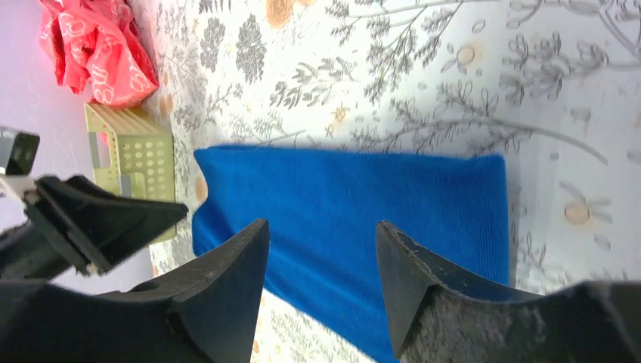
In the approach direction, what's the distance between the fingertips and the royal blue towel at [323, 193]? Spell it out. seven centimetres
